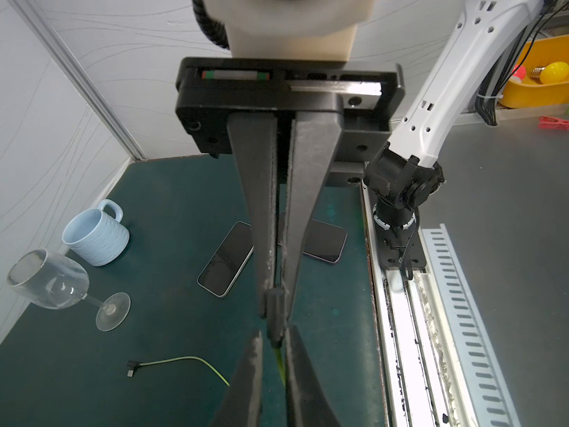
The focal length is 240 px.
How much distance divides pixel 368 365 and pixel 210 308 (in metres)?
0.267

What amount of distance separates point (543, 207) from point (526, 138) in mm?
180

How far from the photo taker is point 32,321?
47.6 cm

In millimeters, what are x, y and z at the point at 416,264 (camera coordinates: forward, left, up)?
(402, -213, -78)

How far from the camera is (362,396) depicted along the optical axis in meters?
0.323

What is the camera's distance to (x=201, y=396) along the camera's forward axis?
0.352 meters

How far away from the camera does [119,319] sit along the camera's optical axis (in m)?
0.446

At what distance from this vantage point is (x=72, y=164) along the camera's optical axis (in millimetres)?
631

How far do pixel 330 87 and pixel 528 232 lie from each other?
0.485 m

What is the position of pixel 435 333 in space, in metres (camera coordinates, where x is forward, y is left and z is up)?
(0.349, -0.209, -0.156)

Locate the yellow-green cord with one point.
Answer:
(279,364)

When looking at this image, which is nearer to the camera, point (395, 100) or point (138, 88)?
point (395, 100)

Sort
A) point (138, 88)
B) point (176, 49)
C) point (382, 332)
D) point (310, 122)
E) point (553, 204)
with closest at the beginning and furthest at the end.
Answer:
point (310, 122) < point (382, 332) < point (553, 204) < point (176, 49) < point (138, 88)

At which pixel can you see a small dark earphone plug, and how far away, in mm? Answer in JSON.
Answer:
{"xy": [275, 314], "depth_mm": 95}

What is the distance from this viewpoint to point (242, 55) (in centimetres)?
10.7

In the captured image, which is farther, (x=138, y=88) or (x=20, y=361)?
(x=138, y=88)

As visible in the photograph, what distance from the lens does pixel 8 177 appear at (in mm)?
494

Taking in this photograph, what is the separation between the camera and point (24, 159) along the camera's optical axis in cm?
52.8

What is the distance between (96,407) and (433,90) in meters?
0.656
